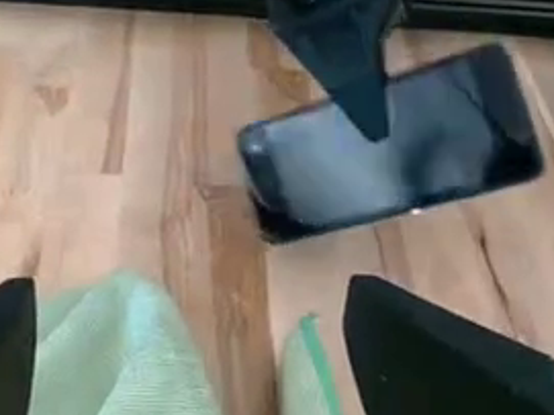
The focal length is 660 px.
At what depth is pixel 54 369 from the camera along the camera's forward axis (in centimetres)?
29.7

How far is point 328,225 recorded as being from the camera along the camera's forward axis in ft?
1.275

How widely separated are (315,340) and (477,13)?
1.245 feet

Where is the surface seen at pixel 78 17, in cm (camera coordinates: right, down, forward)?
(-16.5, -15.9, 52.7)

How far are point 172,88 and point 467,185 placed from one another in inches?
8.83

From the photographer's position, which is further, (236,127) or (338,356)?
(236,127)

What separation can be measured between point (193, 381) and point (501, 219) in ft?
0.861

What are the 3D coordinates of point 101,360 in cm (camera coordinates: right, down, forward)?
(-8.3, 7.3, 30.5)

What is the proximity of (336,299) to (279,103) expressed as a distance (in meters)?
0.169

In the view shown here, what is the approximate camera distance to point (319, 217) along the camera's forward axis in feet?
1.270

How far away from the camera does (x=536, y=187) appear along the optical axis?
0.495 m

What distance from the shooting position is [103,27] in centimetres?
52.3

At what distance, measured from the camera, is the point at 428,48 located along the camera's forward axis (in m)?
0.581

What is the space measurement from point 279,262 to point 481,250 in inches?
5.12

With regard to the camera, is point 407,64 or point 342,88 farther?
point 407,64

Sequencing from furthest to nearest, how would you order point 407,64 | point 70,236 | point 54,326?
point 407,64 → point 70,236 → point 54,326

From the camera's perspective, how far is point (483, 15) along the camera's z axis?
0.602 metres

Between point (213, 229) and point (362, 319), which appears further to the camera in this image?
point (213, 229)

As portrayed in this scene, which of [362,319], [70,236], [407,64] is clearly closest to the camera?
[362,319]

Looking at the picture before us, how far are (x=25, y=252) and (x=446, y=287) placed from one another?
0.827ft

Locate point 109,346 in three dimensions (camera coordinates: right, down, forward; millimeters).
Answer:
(-80, 67, 308)

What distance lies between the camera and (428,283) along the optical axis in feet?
1.379

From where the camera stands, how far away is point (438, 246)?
1.448ft
